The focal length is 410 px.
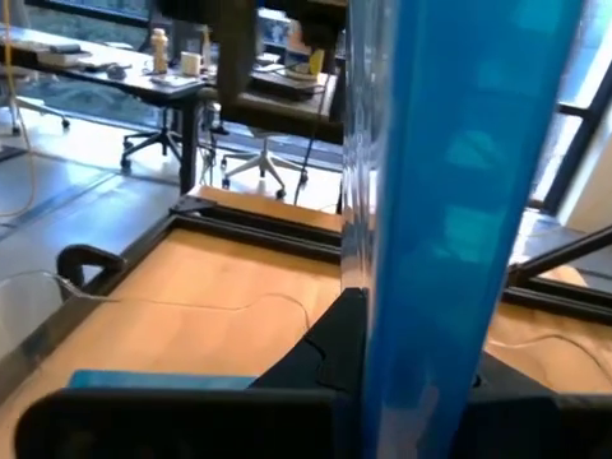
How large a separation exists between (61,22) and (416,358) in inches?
166.39

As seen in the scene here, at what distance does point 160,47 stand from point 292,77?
120.6cm

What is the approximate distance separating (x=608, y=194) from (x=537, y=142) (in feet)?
12.644

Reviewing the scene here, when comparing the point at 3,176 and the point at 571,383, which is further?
the point at 3,176

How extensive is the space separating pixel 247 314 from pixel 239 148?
9.087 ft

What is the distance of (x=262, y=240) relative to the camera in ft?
2.179

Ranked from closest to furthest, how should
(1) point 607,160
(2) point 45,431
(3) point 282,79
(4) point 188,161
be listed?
1. (2) point 45,431
2. (3) point 282,79
3. (4) point 188,161
4. (1) point 607,160

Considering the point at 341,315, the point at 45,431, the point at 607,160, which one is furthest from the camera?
the point at 607,160

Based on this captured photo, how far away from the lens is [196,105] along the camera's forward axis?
201.9 cm

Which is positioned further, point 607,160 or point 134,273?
point 607,160

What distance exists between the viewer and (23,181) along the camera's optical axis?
251.0cm

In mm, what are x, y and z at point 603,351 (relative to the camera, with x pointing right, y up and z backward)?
(419, -172, -560)

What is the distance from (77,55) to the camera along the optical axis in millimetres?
1906

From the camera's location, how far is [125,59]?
207.8 cm

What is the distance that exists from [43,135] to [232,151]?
144.8cm

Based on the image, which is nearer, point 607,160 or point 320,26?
point 320,26

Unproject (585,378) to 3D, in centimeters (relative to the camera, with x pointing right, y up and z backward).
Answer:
(35.9, -19.1, -51.1)

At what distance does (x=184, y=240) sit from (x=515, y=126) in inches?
24.85

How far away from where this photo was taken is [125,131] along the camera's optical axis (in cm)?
349.0

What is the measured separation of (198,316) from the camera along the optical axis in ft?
1.628

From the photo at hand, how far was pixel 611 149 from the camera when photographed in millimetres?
3000

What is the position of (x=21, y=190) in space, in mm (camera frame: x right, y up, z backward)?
(-1647, 225, -2417)

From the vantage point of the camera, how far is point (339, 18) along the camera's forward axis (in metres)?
0.240
